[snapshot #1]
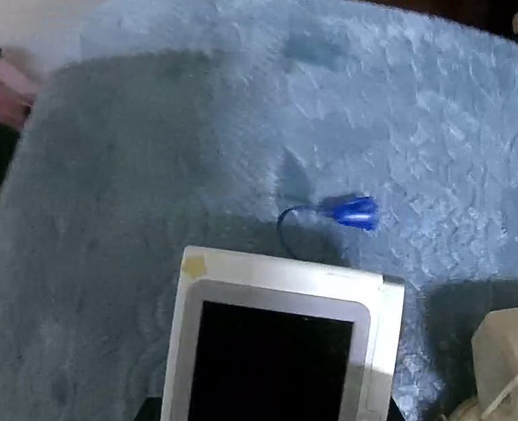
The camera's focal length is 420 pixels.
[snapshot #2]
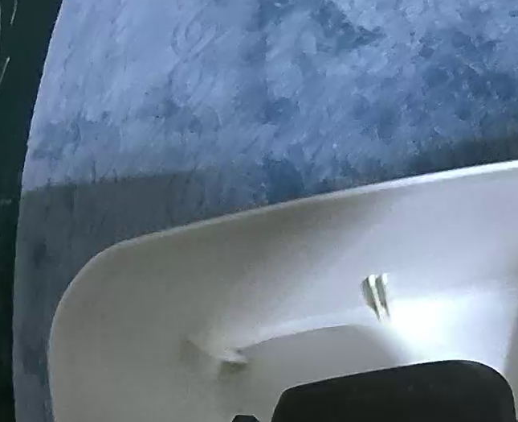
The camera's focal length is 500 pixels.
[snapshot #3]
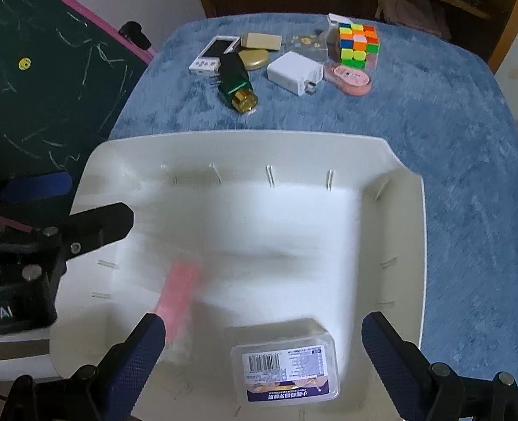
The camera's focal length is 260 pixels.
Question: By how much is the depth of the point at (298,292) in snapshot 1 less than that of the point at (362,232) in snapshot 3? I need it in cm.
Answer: 14.3cm.

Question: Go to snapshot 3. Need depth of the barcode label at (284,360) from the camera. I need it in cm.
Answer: About 18.0cm.

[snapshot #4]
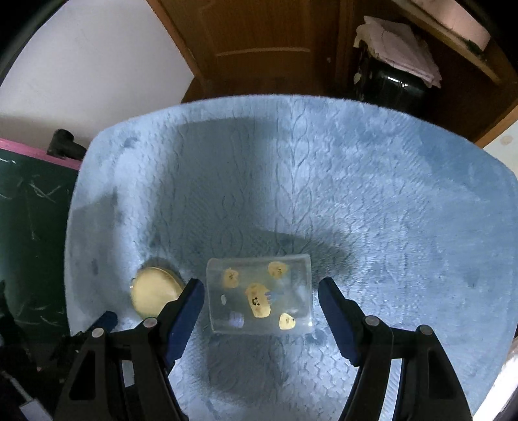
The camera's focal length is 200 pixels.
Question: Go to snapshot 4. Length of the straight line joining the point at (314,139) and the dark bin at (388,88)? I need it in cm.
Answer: About 65.4cm.

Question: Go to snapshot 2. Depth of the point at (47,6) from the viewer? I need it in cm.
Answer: About 43.2cm.

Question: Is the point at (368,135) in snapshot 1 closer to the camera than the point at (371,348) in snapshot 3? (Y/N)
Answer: N.

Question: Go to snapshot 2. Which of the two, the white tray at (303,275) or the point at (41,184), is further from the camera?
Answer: The point at (41,184).

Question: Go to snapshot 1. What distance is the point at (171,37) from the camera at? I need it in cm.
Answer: About 17.2cm.

